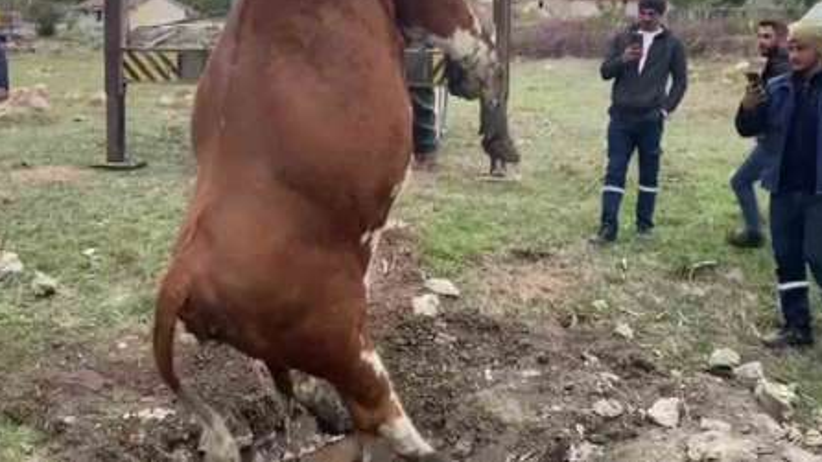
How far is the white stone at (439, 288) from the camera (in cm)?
629.3
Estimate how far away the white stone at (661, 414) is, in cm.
481.6
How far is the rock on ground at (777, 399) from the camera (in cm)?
512.5
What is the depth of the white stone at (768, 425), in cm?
469.5
